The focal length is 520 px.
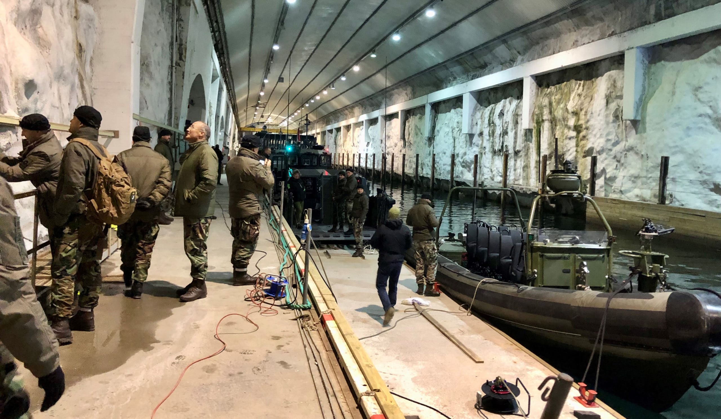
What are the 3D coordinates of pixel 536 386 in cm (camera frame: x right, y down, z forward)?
(168, 169, 495)

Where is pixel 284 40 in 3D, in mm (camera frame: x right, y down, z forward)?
(-3707, -8298, 25375)

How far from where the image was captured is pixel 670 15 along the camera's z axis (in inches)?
526

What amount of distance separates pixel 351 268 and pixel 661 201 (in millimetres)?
9407

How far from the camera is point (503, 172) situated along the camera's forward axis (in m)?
21.2

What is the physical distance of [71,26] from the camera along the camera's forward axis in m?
6.46

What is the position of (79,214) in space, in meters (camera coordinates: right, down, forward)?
(-1.99, 0.04, 3.66)

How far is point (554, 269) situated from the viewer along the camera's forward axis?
21.8 feet

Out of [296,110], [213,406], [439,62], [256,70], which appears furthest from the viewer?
[296,110]

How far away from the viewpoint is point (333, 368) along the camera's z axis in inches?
146

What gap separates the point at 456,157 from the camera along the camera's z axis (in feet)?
89.1

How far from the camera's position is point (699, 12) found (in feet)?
40.6

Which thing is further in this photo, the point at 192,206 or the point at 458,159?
the point at 458,159

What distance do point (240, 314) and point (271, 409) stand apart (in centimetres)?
174

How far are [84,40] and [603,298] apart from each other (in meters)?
7.16

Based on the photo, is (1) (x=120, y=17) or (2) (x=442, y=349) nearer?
(2) (x=442, y=349)

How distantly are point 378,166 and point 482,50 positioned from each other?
20.0 metres

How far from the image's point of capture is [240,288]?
216 inches

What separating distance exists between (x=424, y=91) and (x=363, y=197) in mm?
21000

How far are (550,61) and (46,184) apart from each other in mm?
17732

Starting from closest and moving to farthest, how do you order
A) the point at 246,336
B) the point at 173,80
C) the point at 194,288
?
the point at 246,336, the point at 194,288, the point at 173,80

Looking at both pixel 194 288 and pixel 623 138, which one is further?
pixel 623 138

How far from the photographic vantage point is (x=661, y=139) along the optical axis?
1416 centimetres
